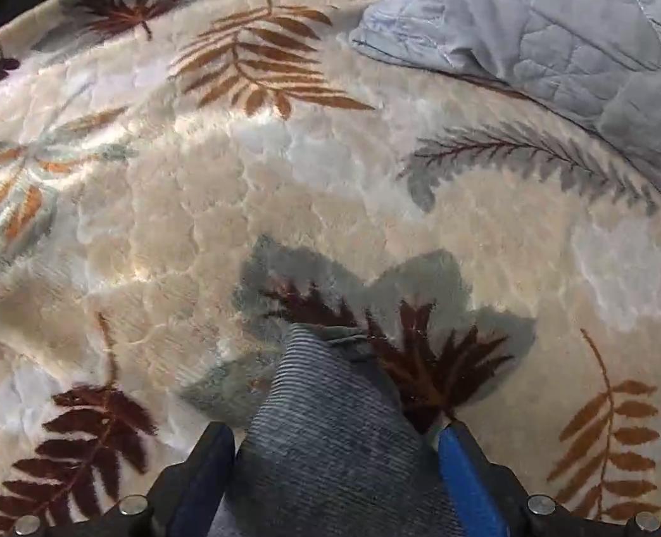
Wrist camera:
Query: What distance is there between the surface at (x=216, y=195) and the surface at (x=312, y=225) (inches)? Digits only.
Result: 2
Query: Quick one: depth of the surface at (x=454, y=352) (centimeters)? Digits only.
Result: 18
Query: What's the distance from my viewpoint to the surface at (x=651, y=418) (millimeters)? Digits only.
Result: 175
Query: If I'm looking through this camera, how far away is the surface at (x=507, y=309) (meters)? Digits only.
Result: 0.19
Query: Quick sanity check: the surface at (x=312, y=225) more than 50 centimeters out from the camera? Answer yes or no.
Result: No.
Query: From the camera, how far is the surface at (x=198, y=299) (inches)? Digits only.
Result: 7
